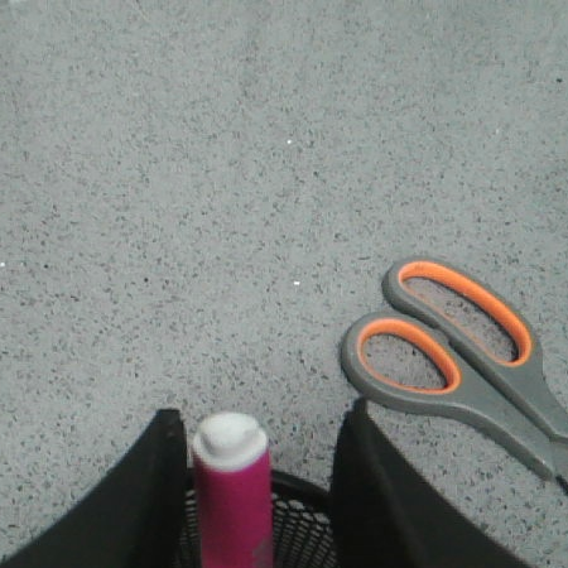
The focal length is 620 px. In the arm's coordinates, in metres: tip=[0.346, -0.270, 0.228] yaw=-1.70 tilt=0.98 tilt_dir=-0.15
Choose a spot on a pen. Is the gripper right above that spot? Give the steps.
Pen: at (234, 518)
Where the gripper would land: (258, 467)
Offset right in the picture ≈ -0.005 m
Offset up in the picture ≈ -0.007 m
Picture right, in the arm's axes = (cos(yaw), sin(yaw)) = (cos(-1.70), sin(-1.70)) = (-0.129, -0.992)
Picture up, in the arm's axes = (-sin(yaw), cos(yaw)) = (0.992, -0.129)
Move = offset right × picture right + offset up × picture up = -0.005 × (-0.129, -0.992) + (-0.007) × (0.992, -0.129) = (-0.006, 0.006) m
New position = tip + move = (0.346, -0.270) + (-0.006, 0.006) = (0.340, -0.264) m
Distance to move = √((-0.006)² + 0.006²) = 0.008 m
Lined up (within 0.02 m)? 0.008 < 0.02, so yes
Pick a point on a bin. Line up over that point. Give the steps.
Bin: at (301, 544)
Where the gripper would land: (258, 467)
Offset right in the picture ≈ 0.012 m
Offset up in the picture ≈ -0.007 m
Picture right, in the arm's axes = (cos(yaw), sin(yaw)) = (cos(-1.70), sin(-1.70)) = (-0.129, -0.992)
Picture up, in the arm's axes = (-sin(yaw), cos(yaw)) = (0.992, -0.129)
Move = offset right × picture right + offset up × picture up = 0.012 × (-0.129, -0.992) + (-0.007) × (0.992, -0.129) = (-0.008, -0.011) m
New position = tip + move = (0.346, -0.270) + (-0.008, -0.011) = (0.338, -0.281) m
Distance to move = √((-0.008)² + (-0.011)²) = 0.014 m
Lined up before moving (within 0.02 m)? 0.014 < 0.02, so yes
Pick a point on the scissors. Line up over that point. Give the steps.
Scissors: at (465, 366)
Where the gripper would land: (258, 467)
Offset right in the picture ≈ 0.090 m
Offset up in the picture ≈ 0.080 m
Picture right, in the arm's axes = (cos(yaw), sin(yaw)) = (cos(-1.70), sin(-1.70)) = (-0.129, -0.992)
Picture up, in the arm's axes = (-sin(yaw), cos(yaw)) = (0.992, -0.129)
Move = offset right × picture right + offset up × picture up = 0.090 × (-0.129, -0.992) + 0.080 × (0.992, -0.129) = (0.068, -0.100) m
New position = tip + move = (0.346, -0.270) + (0.068, -0.100) = (0.414, -0.370) m
Distance to move = √(0.068² + (-0.100)²) = 0.121 m
Lined up before moving (within 0.02 m)? 0.121 ≥ 0.02, so no
